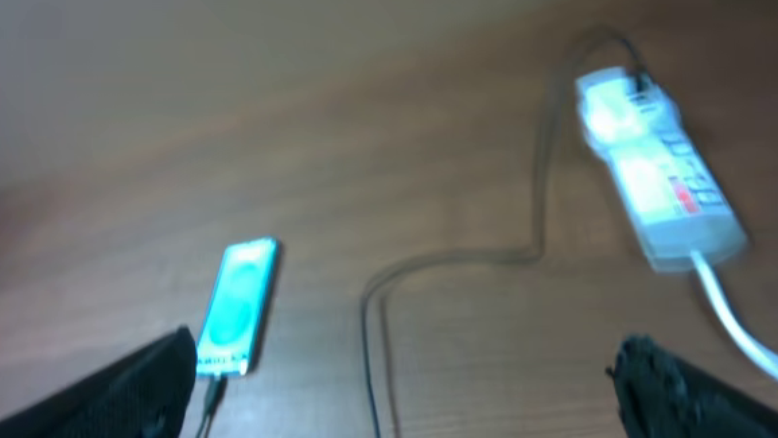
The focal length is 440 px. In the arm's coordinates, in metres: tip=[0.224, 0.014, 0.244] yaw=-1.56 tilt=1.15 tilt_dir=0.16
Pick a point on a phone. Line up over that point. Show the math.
Phone: at (236, 318)
Spot straight below the gripper: below the image
Gap right in the image ≈ -0.262 m
Gap up in the image ≈ 0.148 m
Image right, in the arm's axes = (cos(yaw), sin(yaw)) = (cos(-1.56), sin(-1.56)) = (0.011, -1.000)
Image up, in the arm's axes = (-sin(yaw), cos(yaw)) = (1.000, 0.011)
Move = gap right × image right + gap up × image up = -0.262 × (0.011, -1.000) + 0.148 × (1.000, 0.011) = (0.145, 0.264) m
Target = tip + move = (0.224, 0.014) + (0.145, 0.264) = (0.369, 0.278) m
Length of the move = √(0.145² + 0.264²) = 0.301 m
Lined up before moving (within 0.02 m)? 0.301 ≥ 0.02, so no
